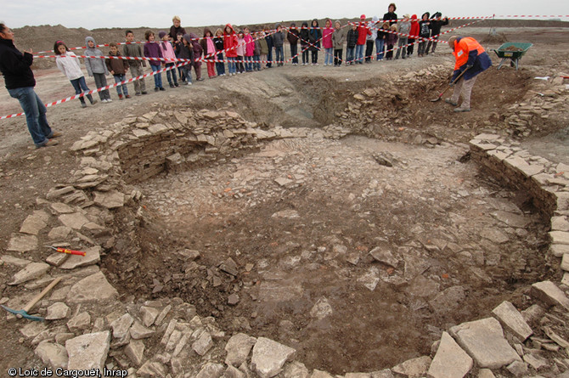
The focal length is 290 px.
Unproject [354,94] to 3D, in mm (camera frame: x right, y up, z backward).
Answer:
(2265, 3047, -9328)

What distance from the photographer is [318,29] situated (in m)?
11.1

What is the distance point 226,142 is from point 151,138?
1795 millimetres

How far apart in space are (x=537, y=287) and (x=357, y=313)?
1.99 m

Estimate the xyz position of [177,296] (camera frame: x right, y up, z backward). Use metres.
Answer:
(-1.49, -1.50, -4.02)

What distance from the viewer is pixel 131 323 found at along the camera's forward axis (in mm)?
2912

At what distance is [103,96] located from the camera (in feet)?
25.6

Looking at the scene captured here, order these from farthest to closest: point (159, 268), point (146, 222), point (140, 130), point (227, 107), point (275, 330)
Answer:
point (227, 107)
point (140, 130)
point (146, 222)
point (159, 268)
point (275, 330)

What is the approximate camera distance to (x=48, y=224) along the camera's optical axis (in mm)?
4047

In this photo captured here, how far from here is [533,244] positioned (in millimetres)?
4527

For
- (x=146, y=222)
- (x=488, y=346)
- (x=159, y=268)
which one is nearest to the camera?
(x=488, y=346)

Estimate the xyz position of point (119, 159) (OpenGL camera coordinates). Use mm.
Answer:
(-3425, 616, -5984)

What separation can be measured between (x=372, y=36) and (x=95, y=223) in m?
11.3

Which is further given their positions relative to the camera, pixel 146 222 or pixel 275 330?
pixel 146 222

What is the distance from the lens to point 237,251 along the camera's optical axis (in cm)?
486

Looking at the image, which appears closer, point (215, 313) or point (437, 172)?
point (215, 313)

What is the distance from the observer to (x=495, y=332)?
112 inches

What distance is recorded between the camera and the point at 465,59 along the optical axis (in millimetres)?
7723

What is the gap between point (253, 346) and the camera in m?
2.82

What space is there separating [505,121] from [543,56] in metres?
5.29

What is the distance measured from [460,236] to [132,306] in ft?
16.1

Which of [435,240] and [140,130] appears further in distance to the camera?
[140,130]

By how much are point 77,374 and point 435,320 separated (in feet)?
12.4
